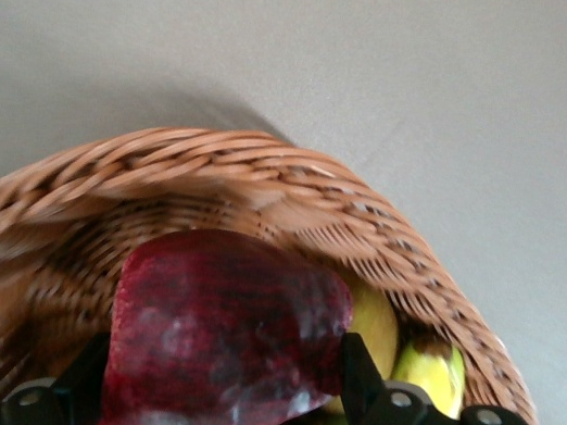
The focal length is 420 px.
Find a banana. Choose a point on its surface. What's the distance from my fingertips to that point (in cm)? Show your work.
Where the fingertips would meet: pixel (227, 361), depth ≈ 16.4 cm
Banana: pixel (430, 363), depth ≈ 19.9 cm
Ahead = object depth − fingertip depth = 19.9 − 16.4 = 3.5 cm
Right of the fingertips ≈ 9.4 cm
Down from the fingertips ≈ 1.4 cm
Distance = √(ahead² + right² + down²) = √(3.5² + 9.4² + 1.4²) = 10.1 cm
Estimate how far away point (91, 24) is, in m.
0.184
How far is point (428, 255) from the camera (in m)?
0.175
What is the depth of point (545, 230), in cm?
25.8
